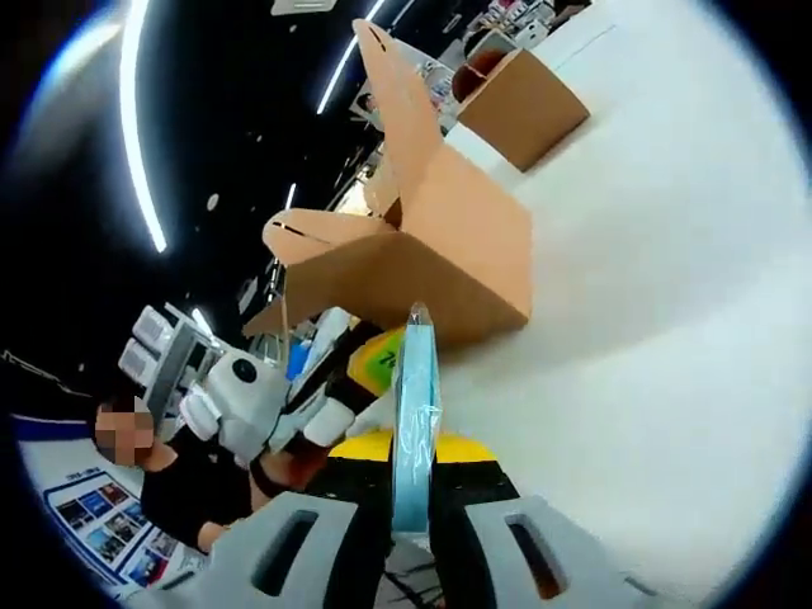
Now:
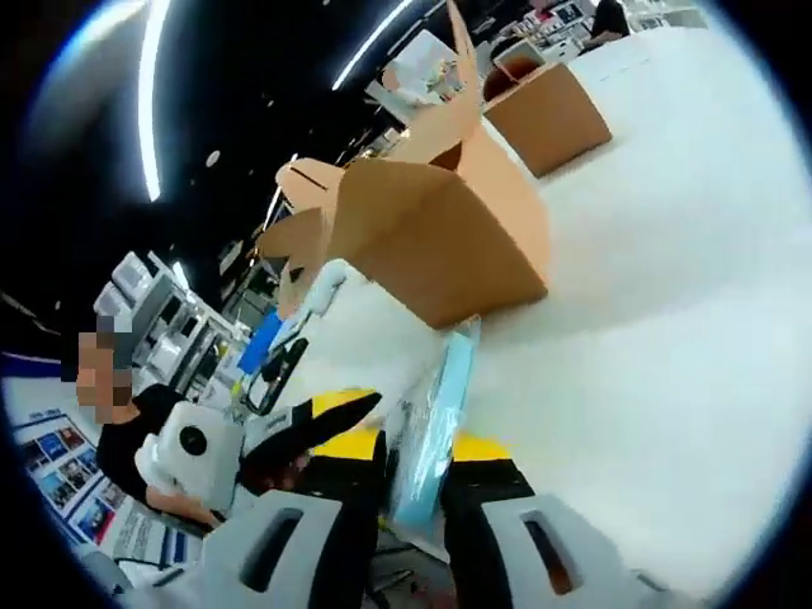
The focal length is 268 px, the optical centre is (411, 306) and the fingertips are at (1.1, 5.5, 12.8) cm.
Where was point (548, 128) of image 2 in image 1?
[523, 120]
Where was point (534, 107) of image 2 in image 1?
[504, 102]
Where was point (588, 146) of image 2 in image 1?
[568, 128]
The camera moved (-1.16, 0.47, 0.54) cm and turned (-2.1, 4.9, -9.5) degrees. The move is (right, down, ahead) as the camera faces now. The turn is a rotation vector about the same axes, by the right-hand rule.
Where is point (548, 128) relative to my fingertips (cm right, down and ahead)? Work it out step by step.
In image 1: (523, 120)
Lens distortion: too large to triangulate
Depth by eye ≈ 17.0 cm
Right of the camera ≈ 11.8 cm
Down from the camera ≈ -15.2 cm
From the fingertips = (right, down, depth) - fingertips = (11.8, -15.2, 17.0) - (1.1, 5.5, 12.8) = (10.7, -20.7, 4.2) cm
If I closed now, would that point be between the fingertips? no
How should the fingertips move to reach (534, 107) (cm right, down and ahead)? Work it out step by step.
In image 1: (504, 102)
Lens distortion: too large to triangulate
Depth by eye ≈ 15.9 cm
Right of the camera ≈ 10.3 cm
Down from the camera ≈ -16.6 cm
From the fingertips = (right, down, depth) - fingertips = (10.3, -16.6, 15.9) - (1.1, 5.5, 12.8) = (9.2, -22.1, 3.1) cm
If I closed now, would that point be between the fingertips? no
